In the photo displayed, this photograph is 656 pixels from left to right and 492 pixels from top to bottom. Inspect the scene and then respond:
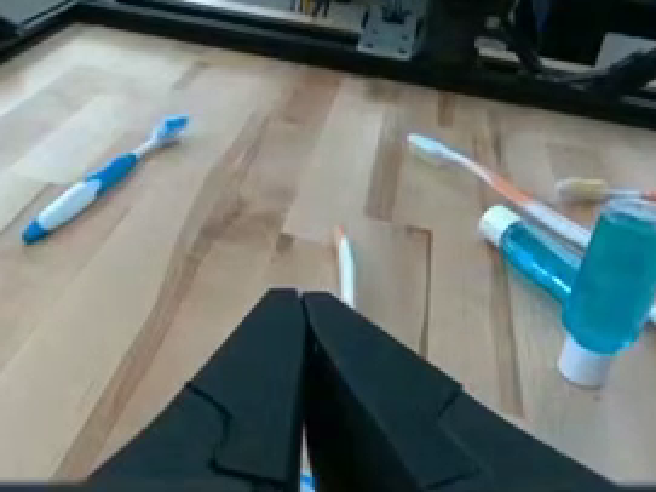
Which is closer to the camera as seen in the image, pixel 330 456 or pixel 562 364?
pixel 330 456

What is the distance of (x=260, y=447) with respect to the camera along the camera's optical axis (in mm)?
65

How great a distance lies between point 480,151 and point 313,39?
0.161 m

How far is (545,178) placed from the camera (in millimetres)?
440

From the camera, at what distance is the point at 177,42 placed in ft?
1.679

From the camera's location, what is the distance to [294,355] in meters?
0.085

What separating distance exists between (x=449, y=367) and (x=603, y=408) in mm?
55

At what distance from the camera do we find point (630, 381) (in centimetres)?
31.9

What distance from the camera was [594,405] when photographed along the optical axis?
30.2 centimetres

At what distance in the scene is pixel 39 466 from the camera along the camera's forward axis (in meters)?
0.241

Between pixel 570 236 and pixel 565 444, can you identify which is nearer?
pixel 565 444

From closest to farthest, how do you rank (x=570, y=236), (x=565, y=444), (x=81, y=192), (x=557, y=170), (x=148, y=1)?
1. (x=565, y=444)
2. (x=81, y=192)
3. (x=570, y=236)
4. (x=557, y=170)
5. (x=148, y=1)

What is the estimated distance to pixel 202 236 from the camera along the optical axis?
34.6cm

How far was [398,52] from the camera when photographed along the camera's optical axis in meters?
0.538

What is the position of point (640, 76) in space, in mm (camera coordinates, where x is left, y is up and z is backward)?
(-212, 117, -560)

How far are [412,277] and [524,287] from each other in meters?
0.050

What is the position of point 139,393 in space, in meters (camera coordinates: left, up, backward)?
(0.066, -0.051, -0.270)

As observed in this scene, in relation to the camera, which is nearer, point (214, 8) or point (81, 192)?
point (81, 192)

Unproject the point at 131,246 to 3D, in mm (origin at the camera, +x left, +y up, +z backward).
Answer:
(85, 0, -333)

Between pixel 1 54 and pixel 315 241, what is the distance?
246 millimetres

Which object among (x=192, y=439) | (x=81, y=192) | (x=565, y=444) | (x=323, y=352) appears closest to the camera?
(x=192, y=439)

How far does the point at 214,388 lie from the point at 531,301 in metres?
0.292
